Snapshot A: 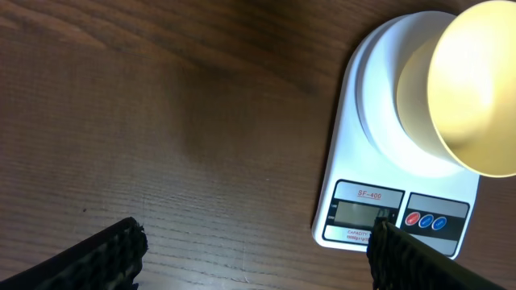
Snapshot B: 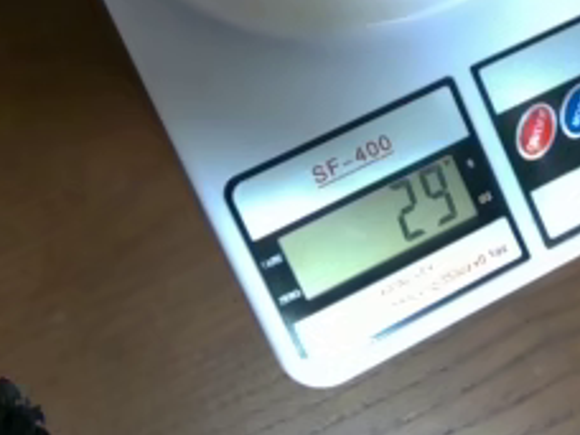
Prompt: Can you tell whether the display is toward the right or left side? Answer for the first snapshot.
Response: right

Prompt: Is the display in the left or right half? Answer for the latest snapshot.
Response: right

